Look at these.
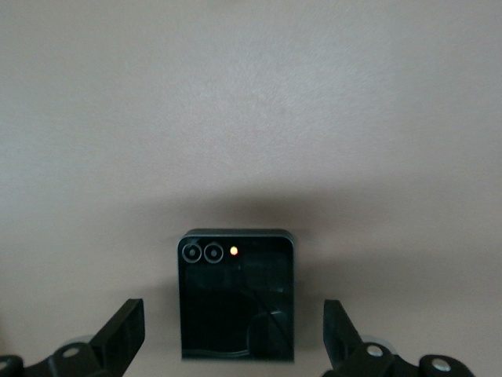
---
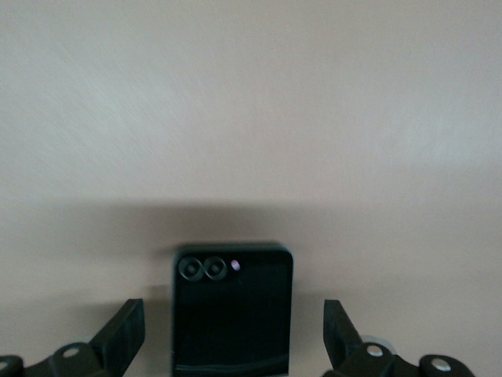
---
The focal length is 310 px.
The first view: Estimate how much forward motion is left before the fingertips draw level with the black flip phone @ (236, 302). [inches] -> 0.3in ahead.
